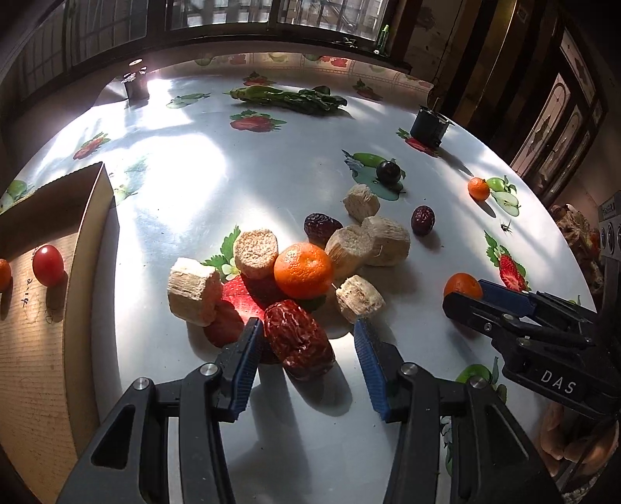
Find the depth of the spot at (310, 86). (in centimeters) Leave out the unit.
43.3
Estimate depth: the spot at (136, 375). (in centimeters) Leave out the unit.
9.3
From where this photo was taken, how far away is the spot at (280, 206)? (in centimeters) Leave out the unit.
18.1
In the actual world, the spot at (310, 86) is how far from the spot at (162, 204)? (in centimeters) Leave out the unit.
45.7
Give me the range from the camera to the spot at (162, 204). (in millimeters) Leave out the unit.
164
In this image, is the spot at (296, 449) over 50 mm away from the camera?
yes
